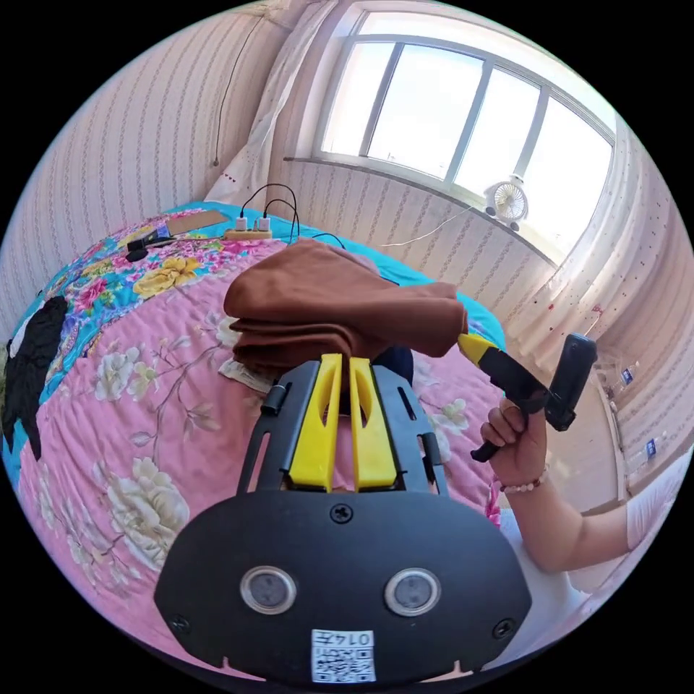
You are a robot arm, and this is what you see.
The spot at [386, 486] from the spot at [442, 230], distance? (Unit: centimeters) 141.6 cm.
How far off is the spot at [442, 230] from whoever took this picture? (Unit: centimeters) 106.4 cm.
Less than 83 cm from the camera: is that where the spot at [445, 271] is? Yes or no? No.
